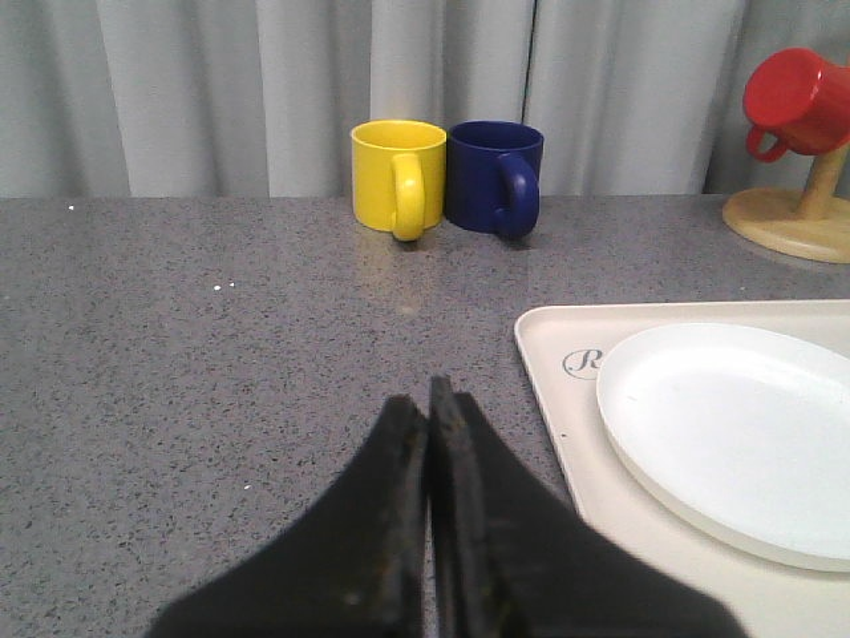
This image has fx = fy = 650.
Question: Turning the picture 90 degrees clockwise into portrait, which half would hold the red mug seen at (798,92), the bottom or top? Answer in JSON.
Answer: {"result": "bottom"}

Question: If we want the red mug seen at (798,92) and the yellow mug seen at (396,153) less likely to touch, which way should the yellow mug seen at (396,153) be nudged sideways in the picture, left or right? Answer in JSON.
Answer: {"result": "left"}

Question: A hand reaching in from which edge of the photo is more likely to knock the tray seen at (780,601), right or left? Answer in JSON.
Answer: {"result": "right"}

